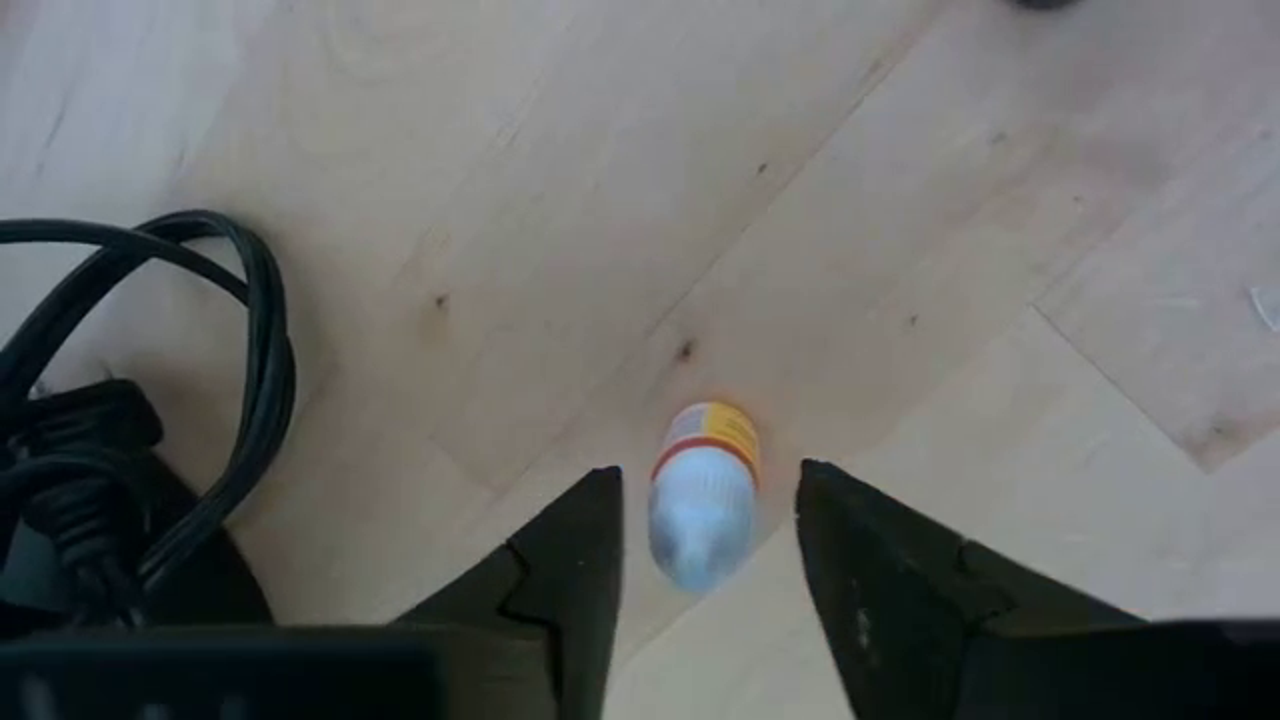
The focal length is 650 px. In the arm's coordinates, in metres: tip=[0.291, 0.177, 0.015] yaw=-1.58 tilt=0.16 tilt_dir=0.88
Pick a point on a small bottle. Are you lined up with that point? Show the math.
Small bottle: pixel (709, 461)
Where the gripper would land: (705, 480)
Offset right in the picture ≈ 0.001 m
Offset up in the picture ≈ 0.006 m
Picture right, in the arm's axes = (cos(yaw), sin(yaw)) = (cos(-1.58), sin(-1.58)) = (-0.009, -1.000)
Picture up, in the arm's axes = (-sin(yaw), cos(yaw)) = (1.000, -0.009)
Move = offset right · picture right + offset up · picture up = 0.001 · (-0.009, -1.000) + 0.006 · (1.000, -0.009) = (0.006, -0.001) m
New position = tip + move = (0.291, 0.177) + (0.006, -0.001) = (0.297, 0.176) m
Distance to move = √(0.006² + (-0.001)²) = 0.006 m
Lined up (within 0.02 m)? 0.006 < 0.02, so yes
